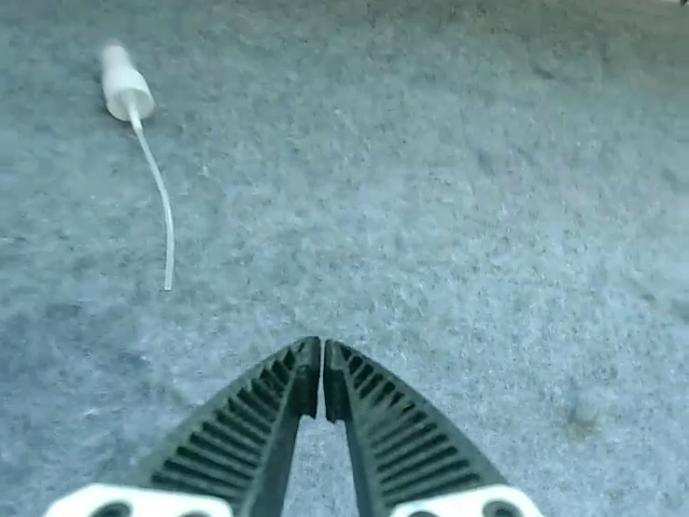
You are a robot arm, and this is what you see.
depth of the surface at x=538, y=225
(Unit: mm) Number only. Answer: 299
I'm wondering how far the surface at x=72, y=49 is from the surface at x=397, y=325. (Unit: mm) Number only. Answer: 242
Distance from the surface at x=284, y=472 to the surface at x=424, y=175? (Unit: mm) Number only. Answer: 225
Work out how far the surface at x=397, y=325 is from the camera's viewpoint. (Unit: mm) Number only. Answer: 248
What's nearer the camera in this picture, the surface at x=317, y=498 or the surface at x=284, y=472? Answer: surface at x=284, y=472
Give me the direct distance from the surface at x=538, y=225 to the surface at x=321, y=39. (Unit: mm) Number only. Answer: 188
